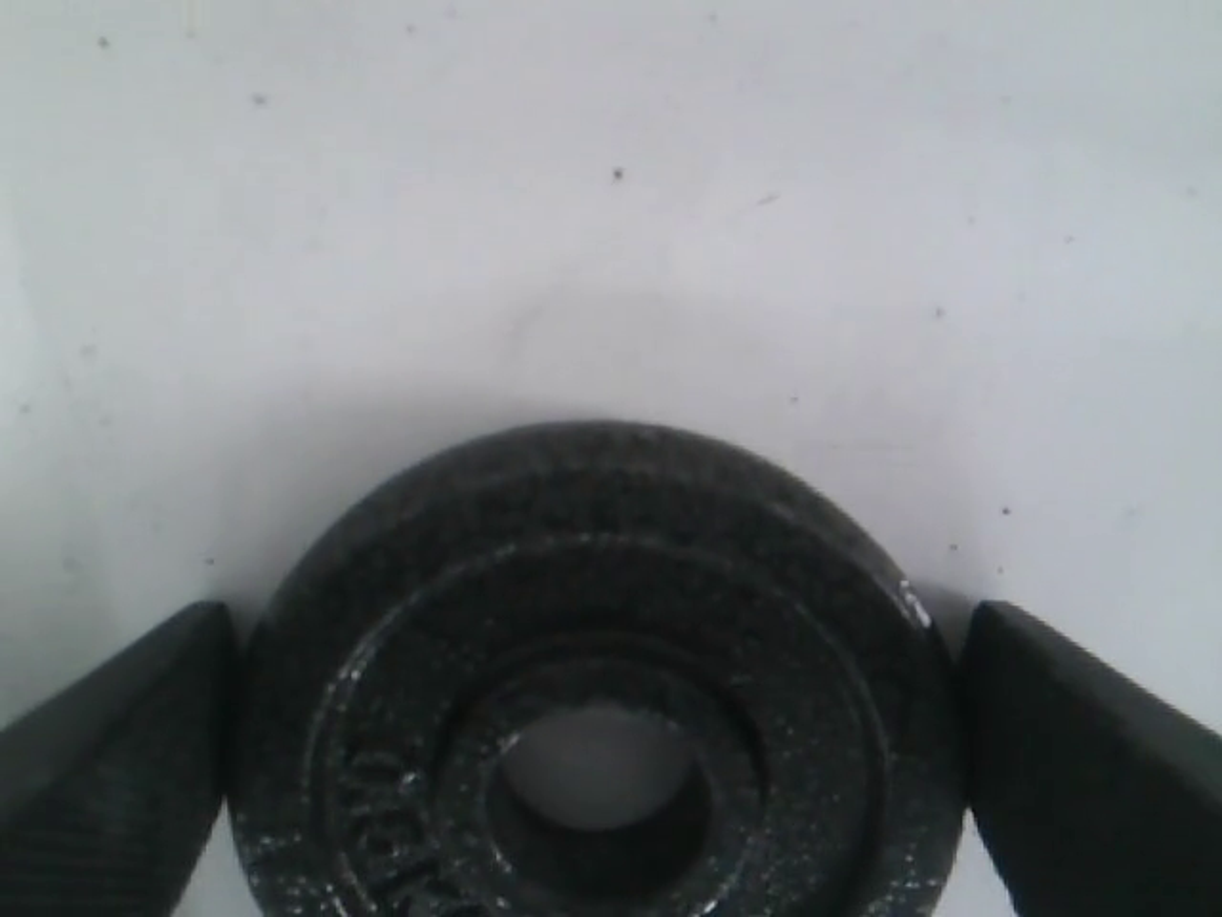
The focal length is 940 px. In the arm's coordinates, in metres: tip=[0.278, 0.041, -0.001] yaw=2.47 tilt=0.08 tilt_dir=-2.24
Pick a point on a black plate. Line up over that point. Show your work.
Black plate: at (594, 575)
Going straight down, the gripper lands at: (603, 664)
Gap right in the image ≈ -0.002 m
Gap up in the image ≈ 0.018 m
Image right, in the arm's axes = (cos(yaw), sin(yaw)) = (cos(2.47), sin(2.47)) = (-0.783, 0.622)
Image up, in the arm's axes = (-sin(yaw), cos(yaw)) = (-0.622, -0.783)
Move = gap right · image right + gap up · image up = -0.002 · (-0.783, 0.622) + 0.018 · (-0.622, -0.783) = (-0.010, -0.015) m
Goal = tip + move = (0.278, 0.041) + (-0.010, -0.015) = (0.268, 0.026) m
Length of the move = √((-0.010)² + (-0.015)²) = 0.018 m
Lined up before moving (within 0.02 m)? 0.018 < 0.02, so yes
